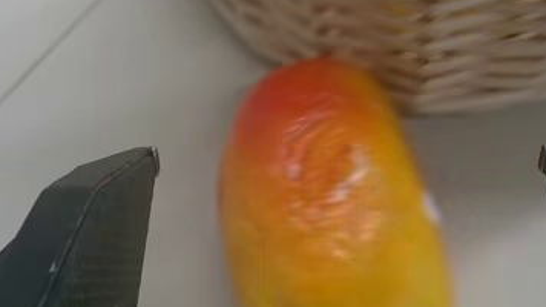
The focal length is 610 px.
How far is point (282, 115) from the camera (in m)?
0.174
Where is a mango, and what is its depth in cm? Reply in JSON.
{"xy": [338, 260], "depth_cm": 14.1}
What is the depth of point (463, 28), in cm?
16.4
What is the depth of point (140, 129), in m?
0.228
